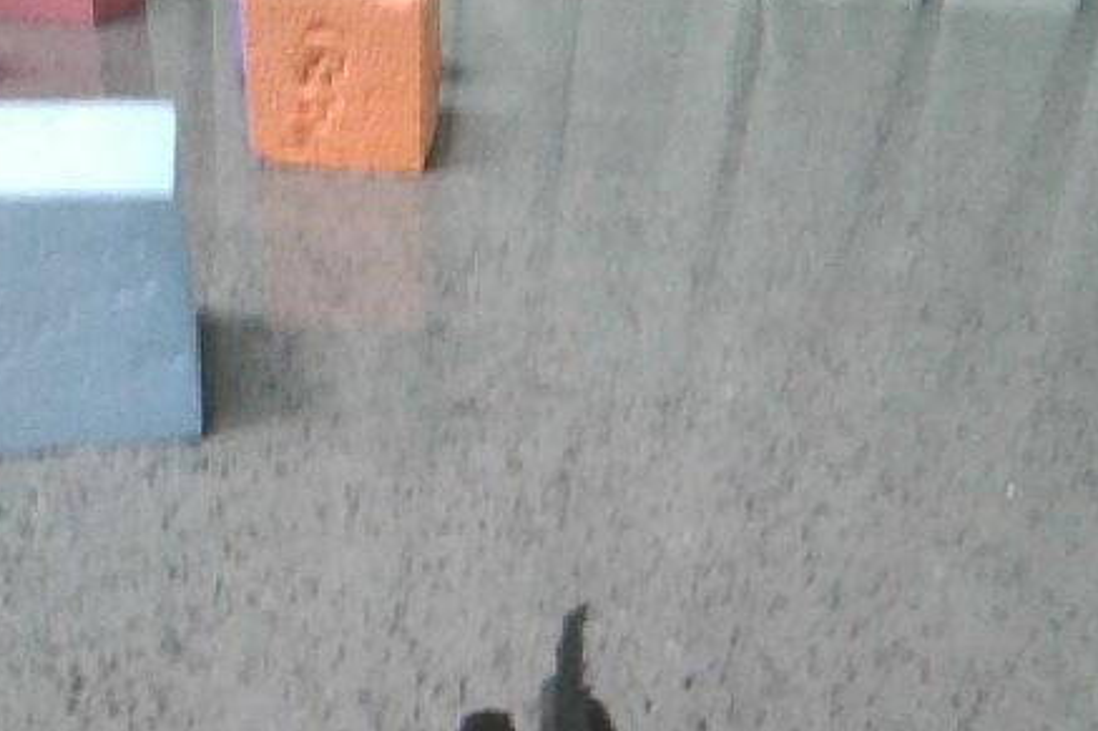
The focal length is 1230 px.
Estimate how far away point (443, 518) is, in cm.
25.8
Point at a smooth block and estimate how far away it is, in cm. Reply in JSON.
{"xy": [16, 222], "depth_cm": 24.9}
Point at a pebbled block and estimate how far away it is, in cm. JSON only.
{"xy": [347, 64], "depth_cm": 41.3}
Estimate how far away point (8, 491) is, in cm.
26.2
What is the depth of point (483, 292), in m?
0.354
